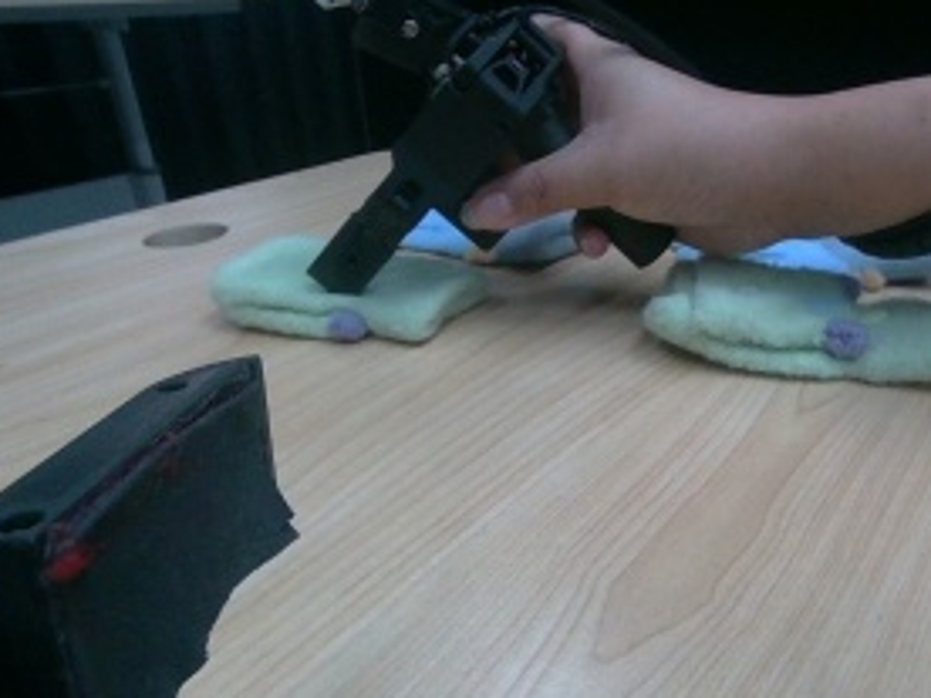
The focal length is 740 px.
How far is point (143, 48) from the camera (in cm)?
160.9
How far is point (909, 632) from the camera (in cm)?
16.9
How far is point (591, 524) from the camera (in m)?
0.205
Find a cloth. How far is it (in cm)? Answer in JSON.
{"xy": [264, 291], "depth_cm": 31.5}
